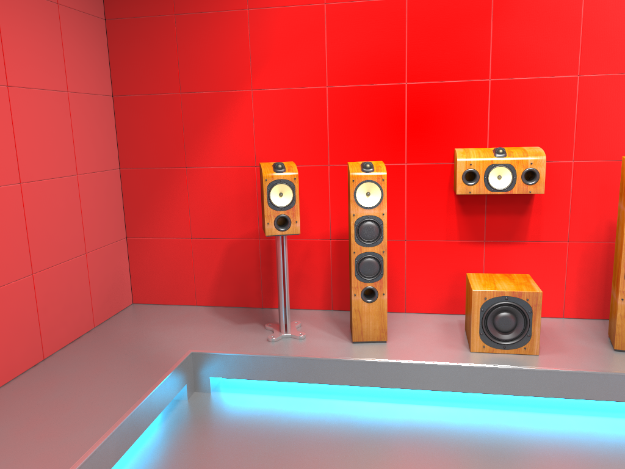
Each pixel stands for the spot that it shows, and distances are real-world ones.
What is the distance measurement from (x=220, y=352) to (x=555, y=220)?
86.2 inches

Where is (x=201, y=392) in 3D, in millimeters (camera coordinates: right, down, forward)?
(-647, 921, 3160)

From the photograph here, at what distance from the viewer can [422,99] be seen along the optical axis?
11.1 feet

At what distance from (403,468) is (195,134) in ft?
8.06

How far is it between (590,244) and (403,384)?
1506mm

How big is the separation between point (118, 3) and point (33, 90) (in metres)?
1.01

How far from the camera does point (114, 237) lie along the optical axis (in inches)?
149

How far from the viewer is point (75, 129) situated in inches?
131

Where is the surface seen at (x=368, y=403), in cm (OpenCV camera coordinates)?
(31, 93, 297)

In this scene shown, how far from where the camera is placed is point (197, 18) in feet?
11.6

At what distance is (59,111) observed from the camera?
318 centimetres

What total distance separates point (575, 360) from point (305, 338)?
4.88ft

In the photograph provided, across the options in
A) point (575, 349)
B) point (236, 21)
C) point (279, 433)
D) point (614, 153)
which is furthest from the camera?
point (236, 21)

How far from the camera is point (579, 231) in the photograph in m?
3.35

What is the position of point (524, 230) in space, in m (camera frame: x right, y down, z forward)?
(1.34, -0.02, 3.41)

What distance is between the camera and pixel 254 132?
3.61 metres

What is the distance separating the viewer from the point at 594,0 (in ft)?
10.1

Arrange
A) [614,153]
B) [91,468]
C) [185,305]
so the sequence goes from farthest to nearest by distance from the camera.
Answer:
[185,305]
[614,153]
[91,468]

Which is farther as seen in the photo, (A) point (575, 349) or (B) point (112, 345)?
(B) point (112, 345)

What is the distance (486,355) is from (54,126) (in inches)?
109

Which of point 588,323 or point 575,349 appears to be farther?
point 588,323

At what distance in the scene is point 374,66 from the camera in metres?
3.38

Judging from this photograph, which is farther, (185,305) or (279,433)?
(185,305)
